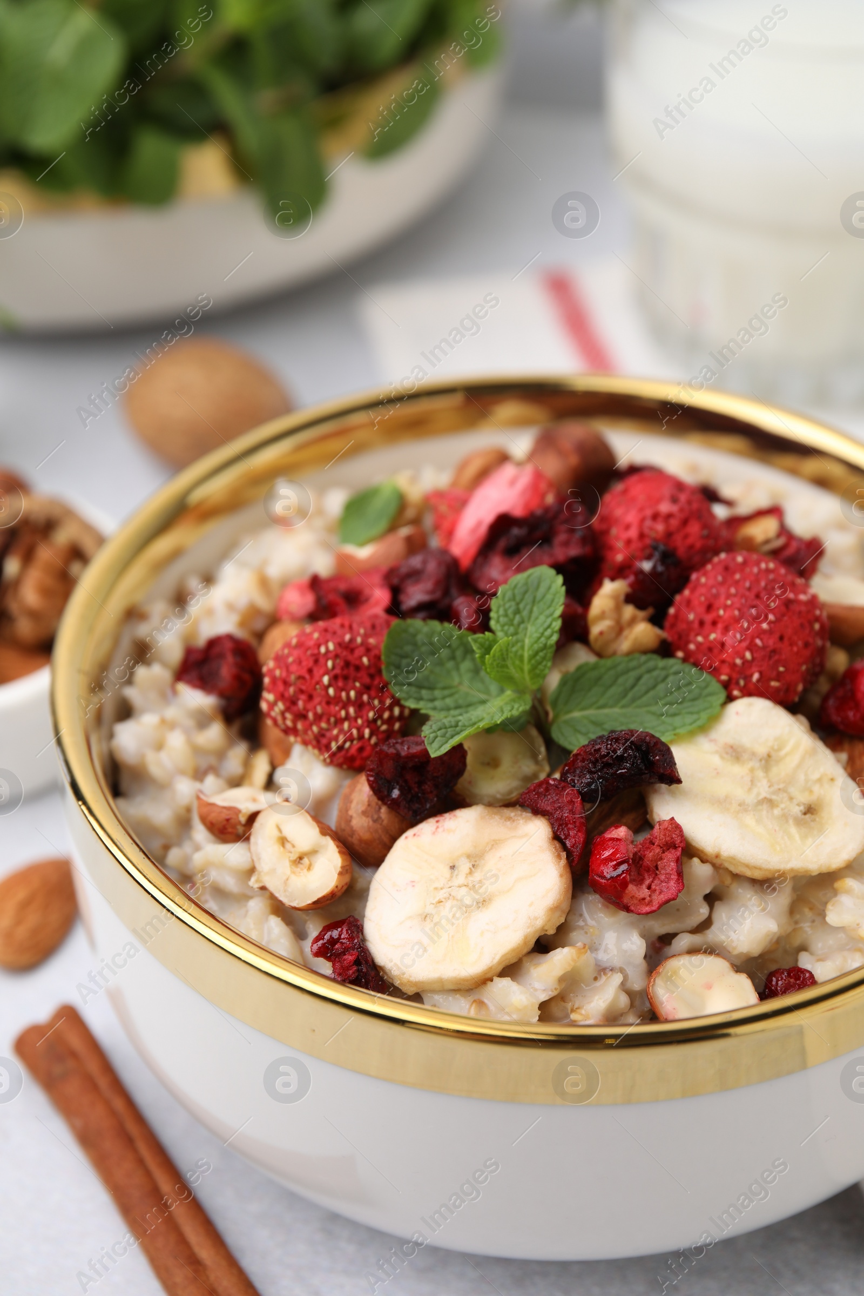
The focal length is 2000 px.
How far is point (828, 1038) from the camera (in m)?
0.249
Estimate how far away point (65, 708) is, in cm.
29.0
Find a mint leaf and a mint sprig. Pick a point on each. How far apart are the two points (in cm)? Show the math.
Mint leaf: pixel (632, 699), depth ≈ 28.9 cm
Mint sprig: pixel (520, 670), depth ≈ 28.7 cm
Difference across the image ≈ 1.7 cm
Depth difference = 28.9 - 28.7 = 0.2 cm
Distance = sqrt(difference across the image^2 + depth difference^2) = sqrt(1.7^2 + 0.2^2) = 1.7 cm
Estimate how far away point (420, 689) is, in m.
0.288
